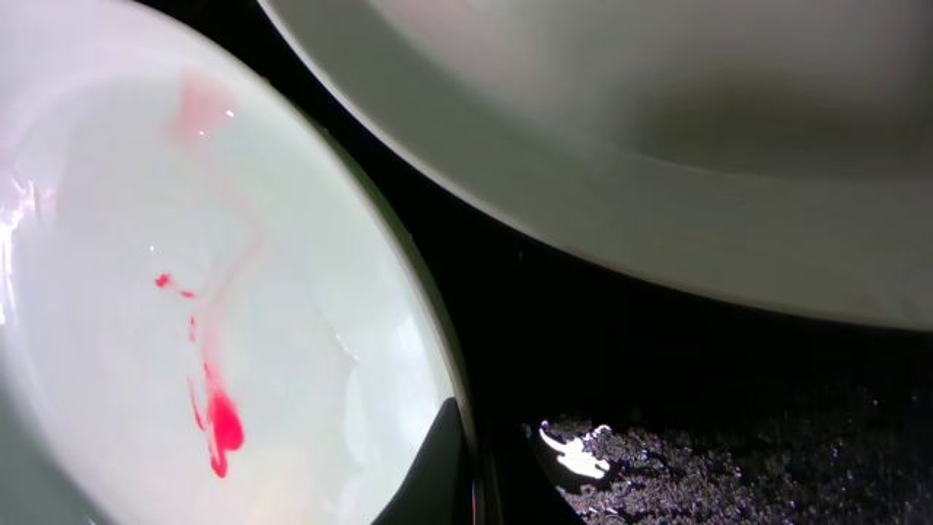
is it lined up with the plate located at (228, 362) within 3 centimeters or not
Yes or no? no
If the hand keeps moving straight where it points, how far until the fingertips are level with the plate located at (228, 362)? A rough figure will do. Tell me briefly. 2 centimeters along the approach axis.
